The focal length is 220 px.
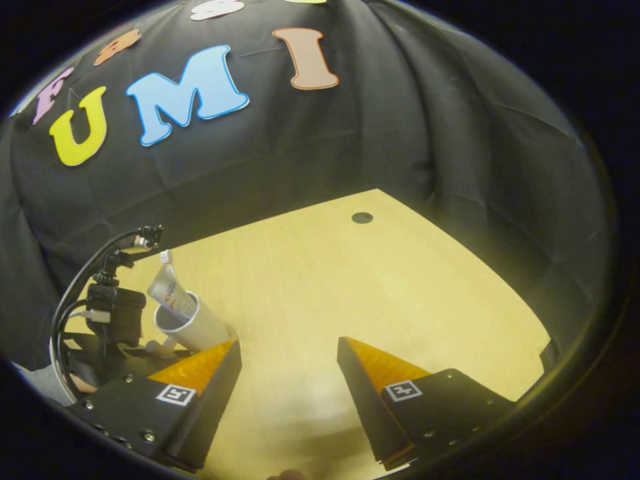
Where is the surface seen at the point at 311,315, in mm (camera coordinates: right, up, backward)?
(-10, -137, -324)

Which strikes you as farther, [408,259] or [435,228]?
[435,228]

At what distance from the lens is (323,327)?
0.302m

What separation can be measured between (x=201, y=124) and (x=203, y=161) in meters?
0.135

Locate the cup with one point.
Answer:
[191,325]

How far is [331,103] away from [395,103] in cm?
20.7

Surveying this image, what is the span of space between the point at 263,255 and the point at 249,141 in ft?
1.245

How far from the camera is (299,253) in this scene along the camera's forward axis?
46.6cm

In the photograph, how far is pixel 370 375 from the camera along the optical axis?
94 millimetres

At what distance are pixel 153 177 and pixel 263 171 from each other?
14.13 inches

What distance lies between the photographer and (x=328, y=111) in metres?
0.548

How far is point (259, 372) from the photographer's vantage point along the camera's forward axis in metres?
0.241

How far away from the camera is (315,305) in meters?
0.342

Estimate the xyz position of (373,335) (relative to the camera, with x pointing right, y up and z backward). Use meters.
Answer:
(0.082, -0.154, -0.279)

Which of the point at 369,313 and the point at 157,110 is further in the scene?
the point at 157,110

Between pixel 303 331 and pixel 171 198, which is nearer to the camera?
pixel 303 331

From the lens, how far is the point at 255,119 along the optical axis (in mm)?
505

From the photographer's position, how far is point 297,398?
0.204 metres
